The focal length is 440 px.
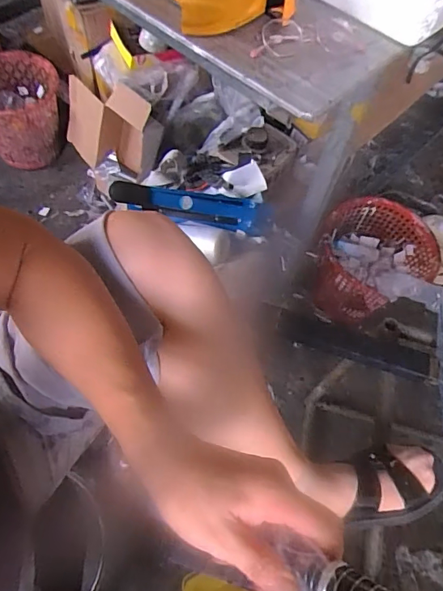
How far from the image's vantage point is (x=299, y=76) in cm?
52.5

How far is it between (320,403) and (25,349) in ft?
2.89

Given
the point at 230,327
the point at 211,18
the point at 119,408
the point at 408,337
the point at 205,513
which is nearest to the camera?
the point at 205,513

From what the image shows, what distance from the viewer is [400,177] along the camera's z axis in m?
1.48

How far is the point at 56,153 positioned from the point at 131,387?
1.30 meters

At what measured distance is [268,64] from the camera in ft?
1.73

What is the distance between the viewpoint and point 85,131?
4.143ft

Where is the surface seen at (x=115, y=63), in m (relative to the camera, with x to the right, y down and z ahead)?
(-0.286, -0.625, 1.194)

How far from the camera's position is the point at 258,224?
2.862 ft

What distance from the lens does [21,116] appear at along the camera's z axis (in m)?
1.24

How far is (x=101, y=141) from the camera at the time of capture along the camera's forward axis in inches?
48.92

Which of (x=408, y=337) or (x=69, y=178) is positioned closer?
(x=408, y=337)

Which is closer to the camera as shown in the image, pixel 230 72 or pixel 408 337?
pixel 230 72

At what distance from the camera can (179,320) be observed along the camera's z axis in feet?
1.38

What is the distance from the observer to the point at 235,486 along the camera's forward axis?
0.872 feet

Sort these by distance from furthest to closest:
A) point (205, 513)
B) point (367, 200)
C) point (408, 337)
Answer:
1. point (367, 200)
2. point (408, 337)
3. point (205, 513)

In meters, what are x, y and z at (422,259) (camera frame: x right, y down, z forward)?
(0.510, -0.092, 1.158)

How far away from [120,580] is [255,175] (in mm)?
913

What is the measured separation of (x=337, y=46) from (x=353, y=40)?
0.095 ft

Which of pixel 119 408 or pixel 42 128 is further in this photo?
pixel 42 128

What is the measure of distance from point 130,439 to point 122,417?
17 mm

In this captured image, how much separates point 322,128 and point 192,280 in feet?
3.36

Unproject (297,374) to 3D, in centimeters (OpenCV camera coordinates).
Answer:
(19.6, 20.8, 117.3)
